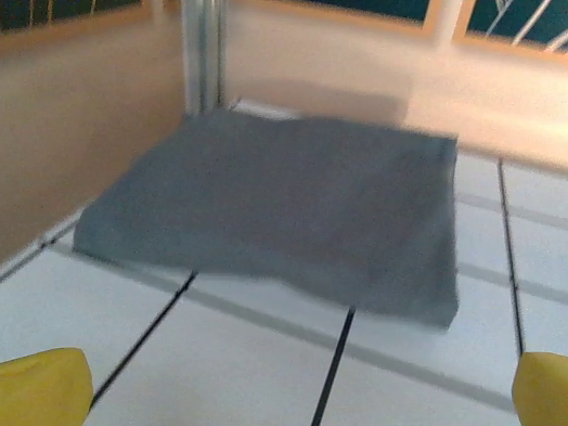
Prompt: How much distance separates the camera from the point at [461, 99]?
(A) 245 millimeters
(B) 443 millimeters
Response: (B) 443 millimeters

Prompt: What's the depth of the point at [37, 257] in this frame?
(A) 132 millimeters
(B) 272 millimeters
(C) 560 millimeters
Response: (B) 272 millimeters

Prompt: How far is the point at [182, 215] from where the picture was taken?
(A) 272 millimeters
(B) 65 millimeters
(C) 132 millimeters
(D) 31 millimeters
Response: (A) 272 millimeters

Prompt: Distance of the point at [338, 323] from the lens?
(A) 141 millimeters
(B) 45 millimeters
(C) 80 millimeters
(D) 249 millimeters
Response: (D) 249 millimeters

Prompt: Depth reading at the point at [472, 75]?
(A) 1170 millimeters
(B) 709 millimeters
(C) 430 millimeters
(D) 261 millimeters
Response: (C) 430 millimeters

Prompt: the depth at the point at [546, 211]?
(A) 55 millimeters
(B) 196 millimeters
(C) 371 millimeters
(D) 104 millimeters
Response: (C) 371 millimeters

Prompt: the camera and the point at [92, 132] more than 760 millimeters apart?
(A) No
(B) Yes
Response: (A) No

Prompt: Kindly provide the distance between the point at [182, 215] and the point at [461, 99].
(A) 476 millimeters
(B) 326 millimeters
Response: (B) 326 millimeters

